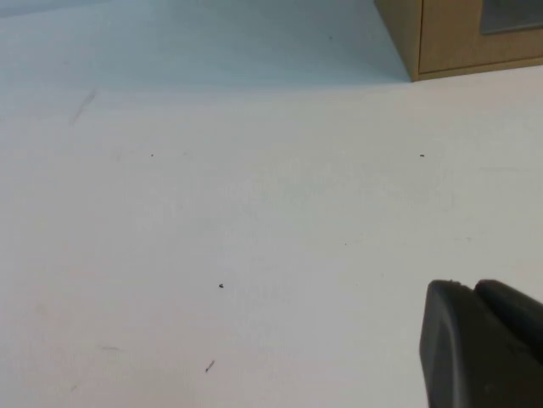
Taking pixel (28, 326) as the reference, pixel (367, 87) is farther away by 0.08 m.
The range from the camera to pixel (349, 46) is 0.32 m.
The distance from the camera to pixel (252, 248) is 0.21 m.
